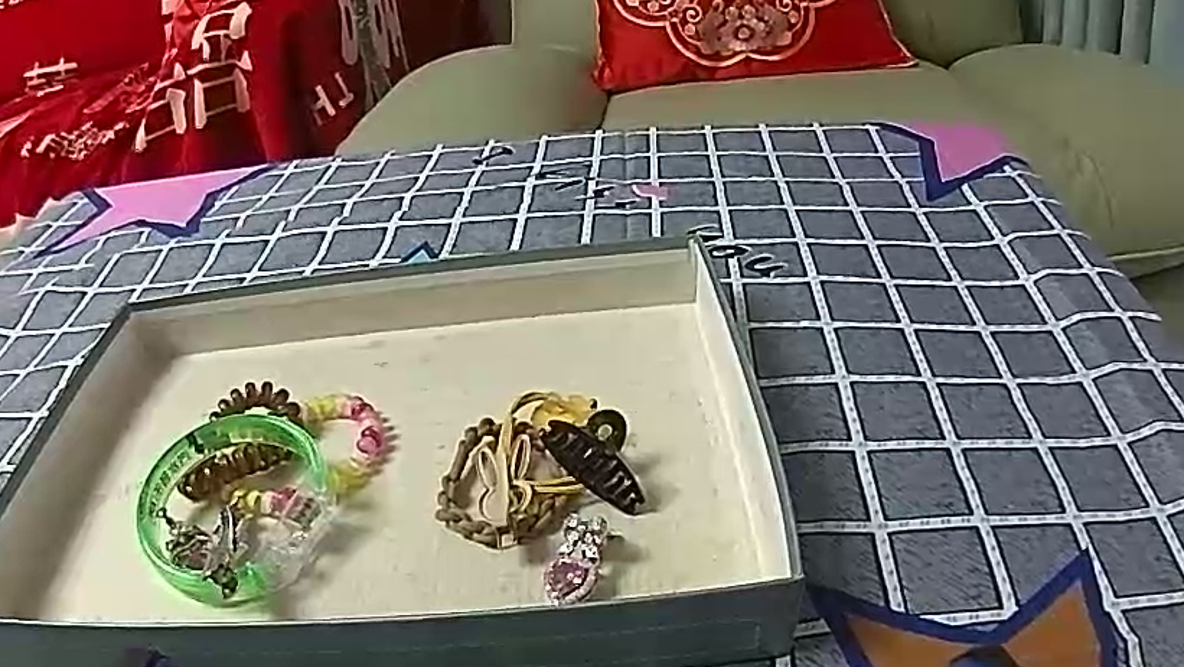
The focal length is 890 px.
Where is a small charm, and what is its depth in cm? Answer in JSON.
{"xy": [580, 445], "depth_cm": 30.3}
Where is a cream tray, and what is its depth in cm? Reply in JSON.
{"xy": [51, 589], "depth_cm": 30.0}
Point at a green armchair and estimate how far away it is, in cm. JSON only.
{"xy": [1164, 178], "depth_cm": 67.9}
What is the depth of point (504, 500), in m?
0.306
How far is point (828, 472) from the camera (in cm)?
31.4
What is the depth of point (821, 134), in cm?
58.0
